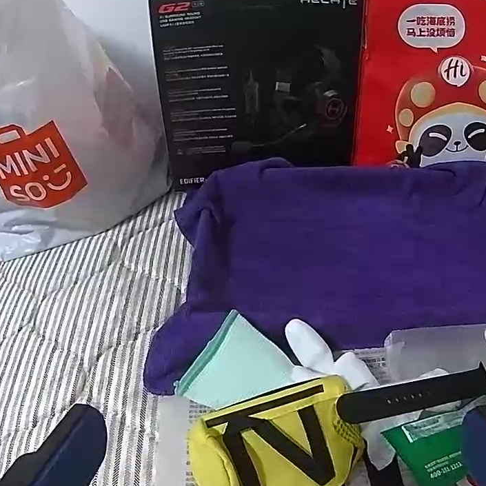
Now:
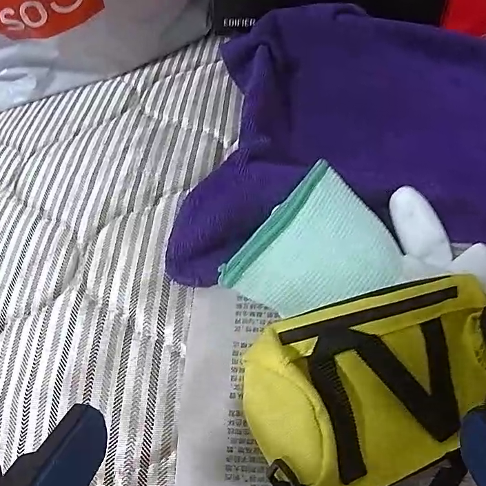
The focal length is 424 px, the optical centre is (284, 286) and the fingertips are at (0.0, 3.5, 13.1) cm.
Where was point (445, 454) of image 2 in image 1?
out of view
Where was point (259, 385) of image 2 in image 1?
[195, 451]
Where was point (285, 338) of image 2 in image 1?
[209, 423]
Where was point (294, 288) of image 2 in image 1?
[221, 394]
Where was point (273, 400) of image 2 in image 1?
[203, 459]
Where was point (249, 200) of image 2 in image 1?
[192, 338]
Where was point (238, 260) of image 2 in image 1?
[186, 378]
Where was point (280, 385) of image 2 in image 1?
[205, 451]
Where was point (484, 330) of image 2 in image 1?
[340, 412]
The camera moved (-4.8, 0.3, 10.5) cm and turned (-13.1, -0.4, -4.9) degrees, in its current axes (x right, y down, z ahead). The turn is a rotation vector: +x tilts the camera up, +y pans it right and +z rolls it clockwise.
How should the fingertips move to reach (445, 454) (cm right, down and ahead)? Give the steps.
Same point in image 1: out of view, so can't triangulate
Estimated depth ≈ 15.8 cm
Right of the camera ≈ 6.7 cm
Down from the camera ≈ 7.0 cm
From the fingertips = (right, down, depth) - fingertips = (6.7, 7.0, 15.8) - (0.0, 3.5, 13.1) = (6.7, 3.5, 2.7) cm
Between the fingers? no
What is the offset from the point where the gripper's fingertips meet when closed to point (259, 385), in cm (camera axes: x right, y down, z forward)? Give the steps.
Same point in image 1: (195, 451)
Lens distortion: too large to triangulate
Estimated depth ≈ 14.3 cm
Right of the camera = (x - centre x) * depth / focal length = (259 - 284) * 14.3 / 424 = -0.8 cm
Down from the camera = (y - centre y) * depth / focal length = (385 - 286) * 14.3 / 424 = 3.3 cm
From the fingertips = (right, down, depth) - fingertips = (-0.8, 3.3, 14.3) - (0.0, 3.5, 13.1) = (-0.8, -0.2, 1.2) cm
Between the fingers? maybe
